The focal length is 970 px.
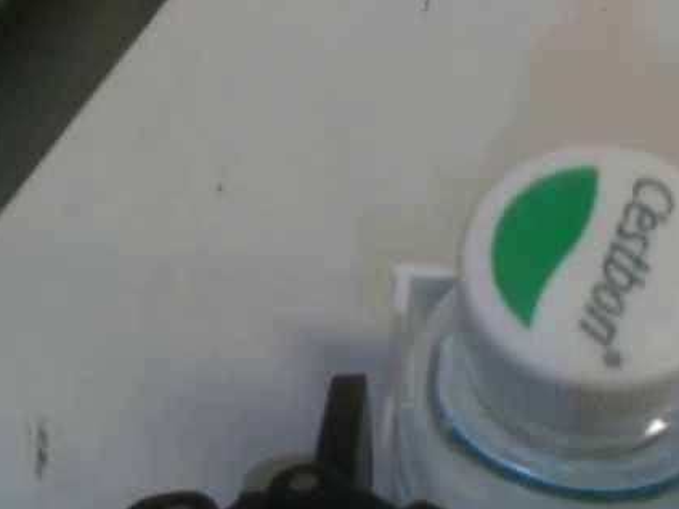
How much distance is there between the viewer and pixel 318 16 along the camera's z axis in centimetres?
35.8

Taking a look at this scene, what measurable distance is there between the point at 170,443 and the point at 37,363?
0.051m

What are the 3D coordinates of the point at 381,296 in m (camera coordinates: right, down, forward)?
(0.013, 0.013, 0.309)

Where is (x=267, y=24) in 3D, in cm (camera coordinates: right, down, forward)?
(-2.7, -8.5, 35.8)

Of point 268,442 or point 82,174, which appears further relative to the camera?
point 82,174

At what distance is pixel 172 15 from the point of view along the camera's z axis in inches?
14.32

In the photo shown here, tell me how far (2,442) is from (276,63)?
6.11 inches

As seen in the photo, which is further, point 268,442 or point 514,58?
point 514,58

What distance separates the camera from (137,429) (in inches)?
11.74

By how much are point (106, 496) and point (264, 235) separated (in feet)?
0.305

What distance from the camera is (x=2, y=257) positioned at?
0.327 m

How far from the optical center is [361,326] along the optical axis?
305mm

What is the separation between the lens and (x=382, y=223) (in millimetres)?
320

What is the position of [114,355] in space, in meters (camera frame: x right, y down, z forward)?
(-0.069, 0.031, 0.309)

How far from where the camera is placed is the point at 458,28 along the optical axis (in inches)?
13.80

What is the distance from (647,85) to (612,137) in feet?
0.082

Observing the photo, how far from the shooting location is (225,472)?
0.952 feet

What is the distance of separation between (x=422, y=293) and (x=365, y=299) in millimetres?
72

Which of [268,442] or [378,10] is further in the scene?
[378,10]

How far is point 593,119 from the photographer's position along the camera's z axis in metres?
0.329

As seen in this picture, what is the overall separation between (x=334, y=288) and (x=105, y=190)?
87mm
